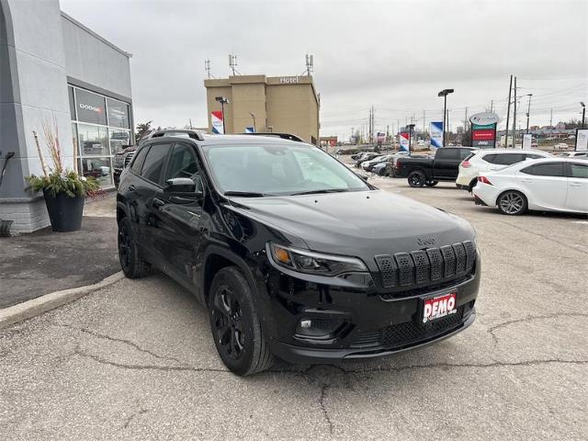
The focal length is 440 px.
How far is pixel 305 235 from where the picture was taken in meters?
2.83

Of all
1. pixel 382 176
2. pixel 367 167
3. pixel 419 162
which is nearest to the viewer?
pixel 419 162

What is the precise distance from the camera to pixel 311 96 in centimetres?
5631

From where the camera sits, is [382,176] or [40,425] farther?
[382,176]

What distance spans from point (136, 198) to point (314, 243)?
3.08m

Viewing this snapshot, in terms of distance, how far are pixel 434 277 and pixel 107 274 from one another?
171 inches

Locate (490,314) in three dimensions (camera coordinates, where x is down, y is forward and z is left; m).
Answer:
(0.96, 4.51, -2.00)

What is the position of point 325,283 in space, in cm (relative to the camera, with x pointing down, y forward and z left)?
(39, 271, -19)

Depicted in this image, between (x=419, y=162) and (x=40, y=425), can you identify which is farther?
(x=419, y=162)

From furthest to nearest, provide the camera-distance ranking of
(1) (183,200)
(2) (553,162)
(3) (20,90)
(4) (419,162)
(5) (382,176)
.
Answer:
1. (5) (382,176)
2. (4) (419,162)
3. (2) (553,162)
4. (3) (20,90)
5. (1) (183,200)

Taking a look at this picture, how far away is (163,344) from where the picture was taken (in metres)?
3.79

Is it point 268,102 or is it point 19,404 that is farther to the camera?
point 268,102

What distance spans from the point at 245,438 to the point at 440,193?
53.3 ft

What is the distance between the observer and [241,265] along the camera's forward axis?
304 cm

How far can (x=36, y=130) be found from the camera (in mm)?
7895

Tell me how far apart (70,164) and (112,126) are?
660 cm

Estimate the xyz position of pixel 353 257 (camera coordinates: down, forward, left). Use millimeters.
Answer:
(231, 2748, -368)

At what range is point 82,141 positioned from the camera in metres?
12.9

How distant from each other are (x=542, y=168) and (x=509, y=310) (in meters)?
7.70

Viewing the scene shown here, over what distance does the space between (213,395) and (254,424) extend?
0.44m

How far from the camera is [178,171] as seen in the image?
4.41 metres

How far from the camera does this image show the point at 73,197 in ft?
25.5

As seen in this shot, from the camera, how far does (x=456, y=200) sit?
14773 mm
